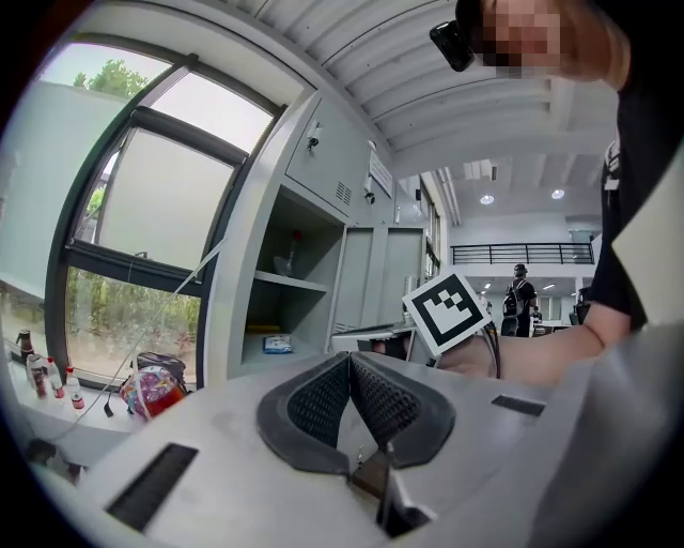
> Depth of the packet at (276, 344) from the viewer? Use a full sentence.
In camera coordinates, the packet at (276, 344) has a depth of 16.2in.
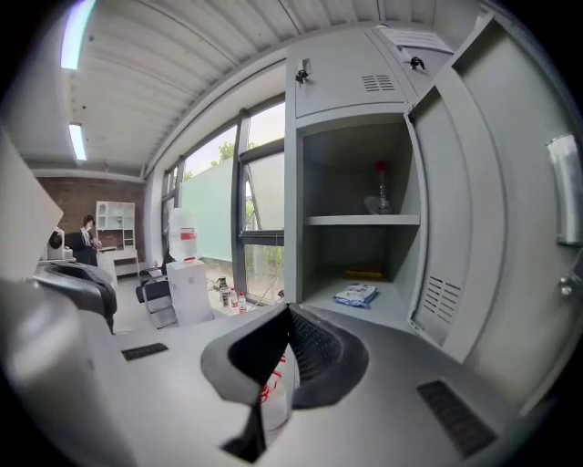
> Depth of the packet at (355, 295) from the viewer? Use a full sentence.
In camera coordinates, the packet at (355, 295) has a depth of 11.9in.
